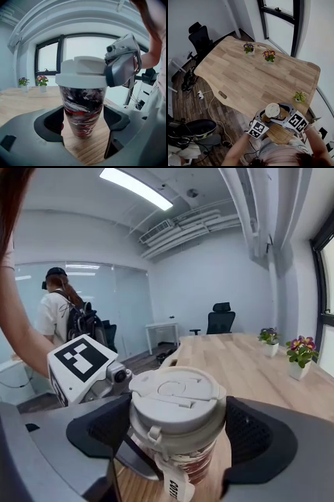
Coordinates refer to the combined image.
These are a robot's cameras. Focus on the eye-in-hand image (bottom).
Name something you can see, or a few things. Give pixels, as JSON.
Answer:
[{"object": "backpack", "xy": [80, 322]}]

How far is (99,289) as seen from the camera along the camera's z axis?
8.055ft

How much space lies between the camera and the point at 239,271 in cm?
204.4

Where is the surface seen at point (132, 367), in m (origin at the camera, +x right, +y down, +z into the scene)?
(-0.779, 0.716, 2.522)

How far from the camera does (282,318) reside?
1.44 m

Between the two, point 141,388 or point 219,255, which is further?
point 219,255

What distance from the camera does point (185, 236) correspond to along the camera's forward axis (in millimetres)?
2282

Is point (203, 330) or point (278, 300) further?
point (203, 330)

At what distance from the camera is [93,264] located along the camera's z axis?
89.16 inches

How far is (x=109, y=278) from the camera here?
102.21 inches

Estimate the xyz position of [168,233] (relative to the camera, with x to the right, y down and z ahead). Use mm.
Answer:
(-4, -2389, 2271)

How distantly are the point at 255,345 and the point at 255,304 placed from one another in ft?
6.18

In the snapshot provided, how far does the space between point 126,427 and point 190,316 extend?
9.912 ft

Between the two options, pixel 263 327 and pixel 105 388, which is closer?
pixel 105 388

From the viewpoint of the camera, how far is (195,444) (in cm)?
5.6

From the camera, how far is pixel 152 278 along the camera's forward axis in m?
3.53

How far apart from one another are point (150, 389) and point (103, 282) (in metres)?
3.11

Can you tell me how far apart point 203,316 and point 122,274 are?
237.1 cm
